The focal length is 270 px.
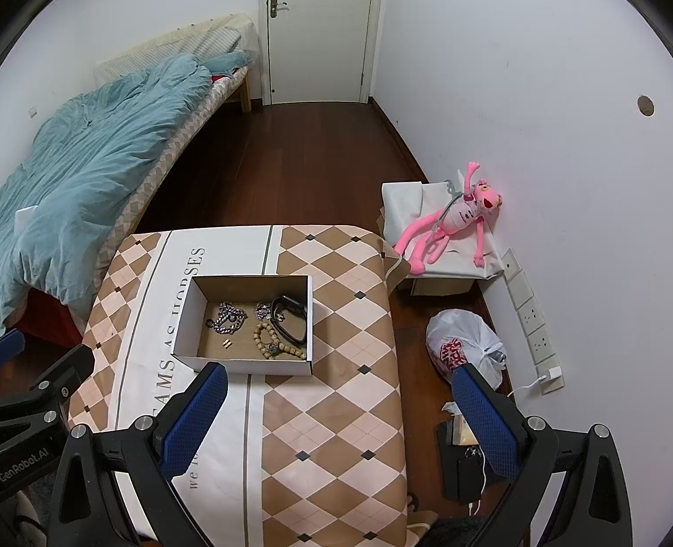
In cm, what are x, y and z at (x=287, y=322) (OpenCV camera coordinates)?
(-7.3, 7.2, 39.6)

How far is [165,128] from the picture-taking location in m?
0.690

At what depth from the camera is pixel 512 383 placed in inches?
26.67

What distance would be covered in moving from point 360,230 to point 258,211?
0.820 metres

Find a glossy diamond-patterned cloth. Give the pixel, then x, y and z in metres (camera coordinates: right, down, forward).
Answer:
(336, 427), at (0.000, 0.199, 0.311)

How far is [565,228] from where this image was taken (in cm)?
48.0

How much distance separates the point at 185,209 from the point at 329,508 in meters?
1.365

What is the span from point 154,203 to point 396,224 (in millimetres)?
1275

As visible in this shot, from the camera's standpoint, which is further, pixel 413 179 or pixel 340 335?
pixel 413 179

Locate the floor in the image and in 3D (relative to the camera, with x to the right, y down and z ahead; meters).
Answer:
(297, 164), at (-0.221, -0.617, 1.440)

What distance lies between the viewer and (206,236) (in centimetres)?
49.1

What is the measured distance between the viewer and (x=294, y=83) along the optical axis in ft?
6.276

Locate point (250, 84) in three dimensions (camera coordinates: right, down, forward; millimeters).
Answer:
(-742, -1648, 1843)

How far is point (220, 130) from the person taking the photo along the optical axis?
1742mm

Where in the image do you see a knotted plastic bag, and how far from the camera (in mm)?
[466, 347], 663 mm

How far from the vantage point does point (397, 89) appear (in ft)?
4.797

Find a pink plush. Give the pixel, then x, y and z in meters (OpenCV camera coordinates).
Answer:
(451, 217), at (0.376, -0.189, 0.826)

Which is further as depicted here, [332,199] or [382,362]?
[332,199]

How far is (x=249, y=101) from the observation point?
6.175ft

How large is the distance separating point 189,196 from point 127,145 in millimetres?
727

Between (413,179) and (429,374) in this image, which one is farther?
(413,179)
